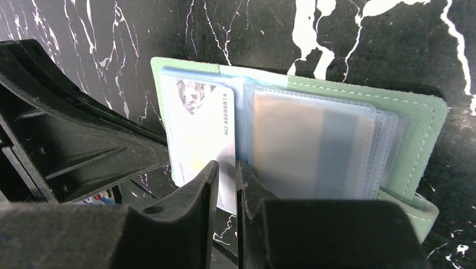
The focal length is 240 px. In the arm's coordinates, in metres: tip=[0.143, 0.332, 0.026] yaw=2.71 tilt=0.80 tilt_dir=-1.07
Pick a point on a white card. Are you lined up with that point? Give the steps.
White card: pixel (198, 103)
Spot straight below the gripper: (227, 164)
Error right in the picture ≈ -0.020 m
Error up in the picture ≈ 0.036 m
Picture right, in the arm's axes = (cos(yaw), sin(yaw)) = (cos(2.71), sin(2.71)) = (-0.908, 0.418)
Picture up, in the arm's axes = (-sin(yaw), cos(yaw)) = (-0.418, -0.908)
Move = error right × picture right + error up × picture up = -0.020 × (-0.908, 0.418) + 0.036 × (-0.418, -0.908) = (0.003, -0.041) m
New position = tip + move = (0.143, 0.332) + (0.003, -0.041) = (0.146, 0.291) m
Distance to move = √(0.003² + (-0.041)²) = 0.041 m
Lined up (within 0.02 m)? 0.041 ≥ 0.02, so no
